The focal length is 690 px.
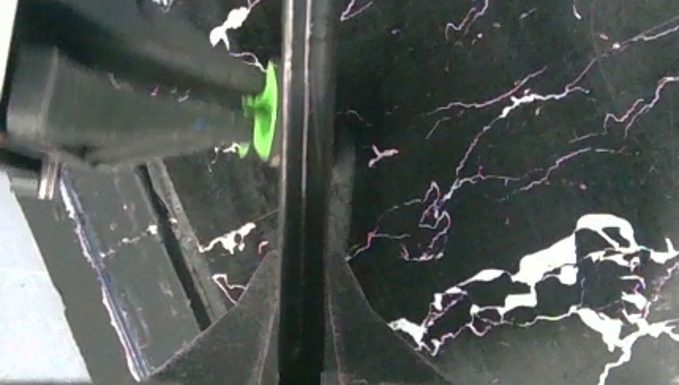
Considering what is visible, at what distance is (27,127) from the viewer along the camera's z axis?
17.6cm

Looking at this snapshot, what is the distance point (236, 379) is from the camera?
0.08 meters

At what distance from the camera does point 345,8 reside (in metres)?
0.30

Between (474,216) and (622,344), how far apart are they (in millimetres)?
74

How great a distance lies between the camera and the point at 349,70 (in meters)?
0.31

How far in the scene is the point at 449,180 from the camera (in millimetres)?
292

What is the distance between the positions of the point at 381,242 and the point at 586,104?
109mm

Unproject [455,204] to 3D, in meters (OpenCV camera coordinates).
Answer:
(0.049, 0.005, 0.293)

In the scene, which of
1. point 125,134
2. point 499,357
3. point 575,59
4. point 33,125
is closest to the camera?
point 33,125

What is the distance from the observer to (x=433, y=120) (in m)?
0.29

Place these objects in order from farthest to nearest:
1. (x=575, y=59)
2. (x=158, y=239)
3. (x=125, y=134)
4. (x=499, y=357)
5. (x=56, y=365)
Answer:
1. (x=56, y=365)
2. (x=158, y=239)
3. (x=499, y=357)
4. (x=575, y=59)
5. (x=125, y=134)

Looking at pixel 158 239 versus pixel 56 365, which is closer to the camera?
pixel 158 239

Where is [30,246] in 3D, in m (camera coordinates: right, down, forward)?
(-0.219, 0.038, 0.475)

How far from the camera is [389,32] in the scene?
0.957 feet

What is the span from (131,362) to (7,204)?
0.15 metres

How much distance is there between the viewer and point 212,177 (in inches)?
14.40

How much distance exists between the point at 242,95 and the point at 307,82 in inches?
7.64

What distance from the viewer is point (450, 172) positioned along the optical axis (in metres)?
0.29

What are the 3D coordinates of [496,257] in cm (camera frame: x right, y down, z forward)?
(6.5, 2.7, 28.8)

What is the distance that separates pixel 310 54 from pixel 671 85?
20.9cm

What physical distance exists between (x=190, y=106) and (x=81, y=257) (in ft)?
0.83

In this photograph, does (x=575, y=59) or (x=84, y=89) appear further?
(x=575, y=59)

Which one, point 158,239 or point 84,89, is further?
point 158,239
